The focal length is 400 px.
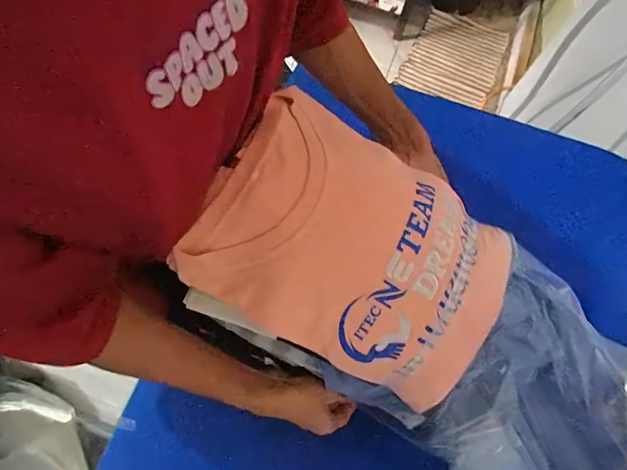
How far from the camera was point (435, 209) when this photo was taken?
42.1 cm

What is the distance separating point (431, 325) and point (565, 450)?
0.988ft

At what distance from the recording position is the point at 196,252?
1.238ft

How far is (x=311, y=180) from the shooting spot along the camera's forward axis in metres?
0.39

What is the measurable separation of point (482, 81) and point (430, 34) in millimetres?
330

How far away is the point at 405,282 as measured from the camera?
38.5cm

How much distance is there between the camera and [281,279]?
0.37 meters

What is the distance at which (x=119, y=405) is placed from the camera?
1277mm

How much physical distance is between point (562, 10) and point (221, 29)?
193.9cm

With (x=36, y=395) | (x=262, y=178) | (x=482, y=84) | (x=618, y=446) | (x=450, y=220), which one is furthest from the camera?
(x=482, y=84)

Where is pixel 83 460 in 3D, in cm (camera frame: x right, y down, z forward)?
(-58.1, 56.8, 99.5)

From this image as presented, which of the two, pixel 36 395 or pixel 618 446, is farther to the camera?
pixel 36 395

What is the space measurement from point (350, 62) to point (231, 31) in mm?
268

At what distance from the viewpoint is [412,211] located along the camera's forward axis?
1.329ft

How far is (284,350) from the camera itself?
0.46m

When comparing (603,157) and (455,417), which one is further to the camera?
(603,157)

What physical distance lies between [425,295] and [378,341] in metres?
0.06

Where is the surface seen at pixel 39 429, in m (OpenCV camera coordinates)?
(-0.639, 0.452, 0.915)

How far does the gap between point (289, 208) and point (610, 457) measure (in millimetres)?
503

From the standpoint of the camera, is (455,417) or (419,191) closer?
(419,191)

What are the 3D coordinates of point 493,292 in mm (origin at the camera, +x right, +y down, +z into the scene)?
(180, 58, 409)

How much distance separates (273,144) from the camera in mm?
397

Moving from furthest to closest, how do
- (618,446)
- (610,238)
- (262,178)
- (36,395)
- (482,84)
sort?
(482,84)
(36,395)
(610,238)
(618,446)
(262,178)
